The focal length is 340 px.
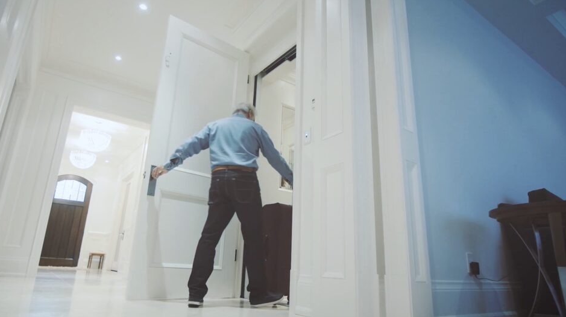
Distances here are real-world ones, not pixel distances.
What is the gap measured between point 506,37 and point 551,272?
2.38 metres

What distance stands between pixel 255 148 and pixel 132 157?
680 cm

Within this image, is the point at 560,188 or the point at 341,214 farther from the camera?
the point at 560,188

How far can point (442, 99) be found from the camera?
7.42 feet

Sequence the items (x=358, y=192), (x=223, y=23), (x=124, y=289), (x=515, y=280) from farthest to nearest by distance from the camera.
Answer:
(x=223, y=23) > (x=124, y=289) > (x=515, y=280) > (x=358, y=192)

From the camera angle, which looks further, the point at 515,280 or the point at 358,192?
the point at 515,280

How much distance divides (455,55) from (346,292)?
79.8 inches

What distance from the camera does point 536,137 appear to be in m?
3.14

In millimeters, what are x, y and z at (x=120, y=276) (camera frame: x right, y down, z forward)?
(-2548, 1840, 5199)

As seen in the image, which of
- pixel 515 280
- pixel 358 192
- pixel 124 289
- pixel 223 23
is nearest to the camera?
pixel 358 192

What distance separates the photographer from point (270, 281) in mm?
2459

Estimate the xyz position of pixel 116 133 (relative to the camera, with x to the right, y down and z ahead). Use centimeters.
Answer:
(-368, -55, 738)

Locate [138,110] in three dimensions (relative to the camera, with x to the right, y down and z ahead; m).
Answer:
(-2.21, -0.74, 5.11)

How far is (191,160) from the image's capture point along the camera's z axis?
2.75 m

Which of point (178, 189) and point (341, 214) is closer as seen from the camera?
point (341, 214)

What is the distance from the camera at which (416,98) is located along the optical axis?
2.05 meters

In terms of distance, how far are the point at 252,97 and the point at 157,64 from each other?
1.87m

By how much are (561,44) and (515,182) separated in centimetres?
188

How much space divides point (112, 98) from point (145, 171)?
10.2ft

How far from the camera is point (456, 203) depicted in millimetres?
2071

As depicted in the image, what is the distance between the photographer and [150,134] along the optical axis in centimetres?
255

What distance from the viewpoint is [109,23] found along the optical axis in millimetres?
3731

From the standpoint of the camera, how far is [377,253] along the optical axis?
1592mm
